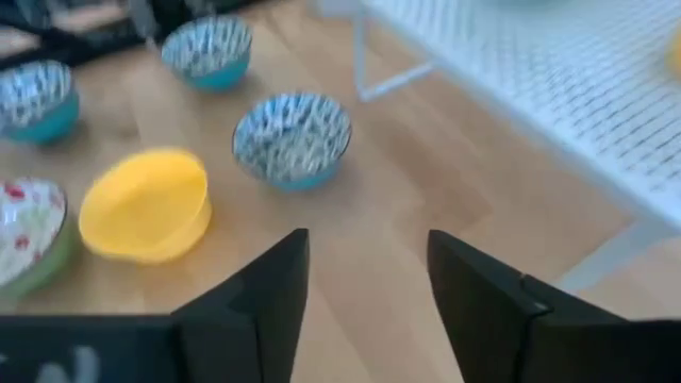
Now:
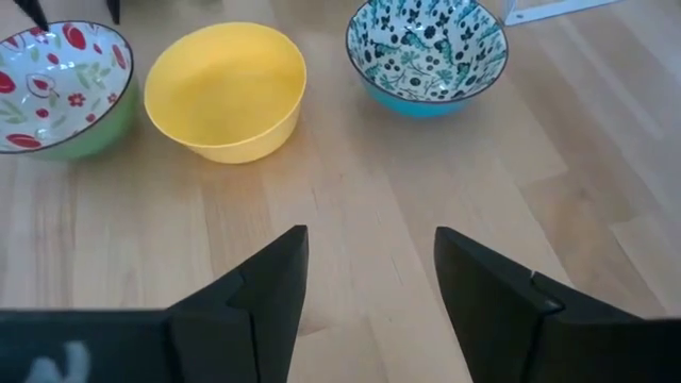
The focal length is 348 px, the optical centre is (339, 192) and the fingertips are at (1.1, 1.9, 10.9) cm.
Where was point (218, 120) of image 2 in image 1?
[145, 227]
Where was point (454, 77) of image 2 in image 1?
[326, 150]
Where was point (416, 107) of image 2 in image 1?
[302, 179]
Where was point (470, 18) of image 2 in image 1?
[325, 107]
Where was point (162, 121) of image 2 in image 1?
[97, 241]
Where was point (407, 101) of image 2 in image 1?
[294, 176]
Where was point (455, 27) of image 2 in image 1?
[317, 114]
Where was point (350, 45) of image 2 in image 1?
[237, 150]
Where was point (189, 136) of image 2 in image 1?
[123, 246]
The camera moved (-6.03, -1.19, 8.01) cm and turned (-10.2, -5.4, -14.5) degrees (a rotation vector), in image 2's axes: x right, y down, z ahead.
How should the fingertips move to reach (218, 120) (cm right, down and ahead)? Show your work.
Match in image 1: (145, 227)
Lens distortion: small, but the parallax is too slight for a reliable depth
Depth by eye ≈ 30.9 cm
Right of the camera = (x - centre x) × depth / focal length = (218 - 339) × 30.9 / 348 = -10.7 cm
Down from the camera = (y - centre y) × depth / focal length = (120 - 192) × 30.9 / 348 = -6.4 cm
From the fingertips = (right, down, depth) - fingertips = (-10.7, -6.4, 30.9) - (1.1, 1.9, 10.9) = (-11.8, -8.3, 20.0) cm
Between the fingers? no
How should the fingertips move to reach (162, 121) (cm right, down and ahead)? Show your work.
Match in image 1: (97, 241)
Lens distortion: small, but the parallax is too slight for a reliable depth
Depth by eye ≈ 27.0 cm
Right of the camera ≈ -13.9 cm
Down from the camera ≈ -5.6 cm
From the fingertips = (right, down, depth) - fingertips = (-13.9, -5.6, 27.0) - (1.1, 1.9, 10.9) = (-15.0, -7.5, 16.1) cm
Between the fingers? no
